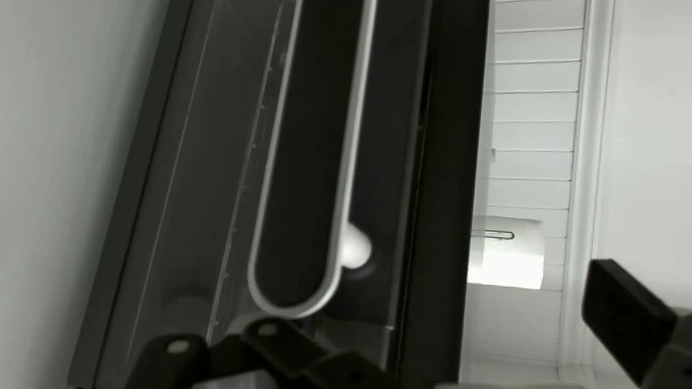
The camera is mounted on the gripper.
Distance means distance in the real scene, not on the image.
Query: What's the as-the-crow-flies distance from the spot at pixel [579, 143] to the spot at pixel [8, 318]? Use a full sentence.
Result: From the spot at pixel [579, 143] to the spot at pixel [8, 318] it is 142.6 cm.
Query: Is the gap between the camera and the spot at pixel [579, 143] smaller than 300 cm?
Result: yes
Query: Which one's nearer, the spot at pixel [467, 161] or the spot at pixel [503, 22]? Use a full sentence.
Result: Looking at the spot at pixel [467, 161] and the spot at pixel [503, 22], the camera sits closer to the spot at pixel [467, 161].
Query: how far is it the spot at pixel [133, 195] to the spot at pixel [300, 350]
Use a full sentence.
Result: Going straight from the spot at pixel [133, 195] to the spot at pixel [300, 350] covers 19.1 cm.
